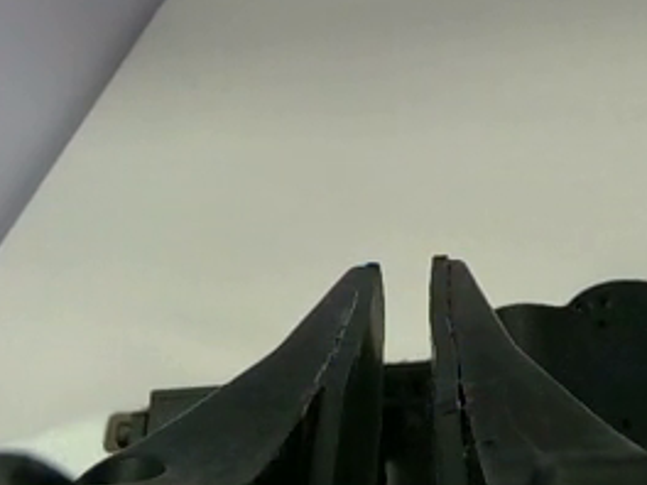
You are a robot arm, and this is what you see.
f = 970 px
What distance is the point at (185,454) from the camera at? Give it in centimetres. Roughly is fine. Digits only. 8
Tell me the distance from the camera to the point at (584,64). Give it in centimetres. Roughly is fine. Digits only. 62
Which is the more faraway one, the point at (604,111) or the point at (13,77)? point at (13,77)
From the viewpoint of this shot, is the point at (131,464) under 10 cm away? Yes.
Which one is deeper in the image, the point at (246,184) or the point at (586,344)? point at (246,184)
